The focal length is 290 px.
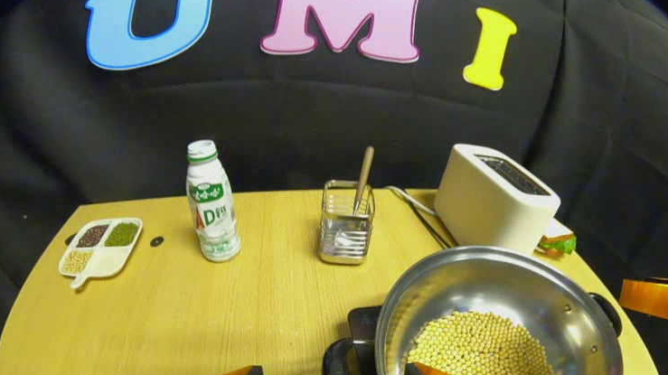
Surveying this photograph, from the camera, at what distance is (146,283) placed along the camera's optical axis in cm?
36.0

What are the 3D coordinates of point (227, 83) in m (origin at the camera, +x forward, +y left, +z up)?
(0.548, 0.218, 0.257)

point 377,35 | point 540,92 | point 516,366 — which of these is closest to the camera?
point 516,366

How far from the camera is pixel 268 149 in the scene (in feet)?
2.140

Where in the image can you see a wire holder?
(344,222)

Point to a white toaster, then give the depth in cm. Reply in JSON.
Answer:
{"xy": [493, 198], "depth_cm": 38.5}

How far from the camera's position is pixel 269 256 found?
44.4 cm

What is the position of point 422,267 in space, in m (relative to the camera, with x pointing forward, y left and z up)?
(0.259, -0.086, -0.084)

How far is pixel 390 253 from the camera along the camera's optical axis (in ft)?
1.532

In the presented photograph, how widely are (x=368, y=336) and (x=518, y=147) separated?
0.906 m

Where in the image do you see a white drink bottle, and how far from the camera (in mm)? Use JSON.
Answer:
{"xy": [211, 203], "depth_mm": 371}

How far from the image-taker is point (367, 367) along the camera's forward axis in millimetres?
221

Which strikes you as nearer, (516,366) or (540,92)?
(516,366)

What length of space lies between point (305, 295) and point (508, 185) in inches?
13.49

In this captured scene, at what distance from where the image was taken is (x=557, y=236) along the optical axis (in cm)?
42.2

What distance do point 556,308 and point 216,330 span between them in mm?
428

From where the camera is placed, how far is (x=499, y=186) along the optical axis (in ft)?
1.219

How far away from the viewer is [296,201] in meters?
0.611

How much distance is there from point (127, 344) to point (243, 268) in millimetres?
222

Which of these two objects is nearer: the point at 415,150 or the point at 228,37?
the point at 228,37
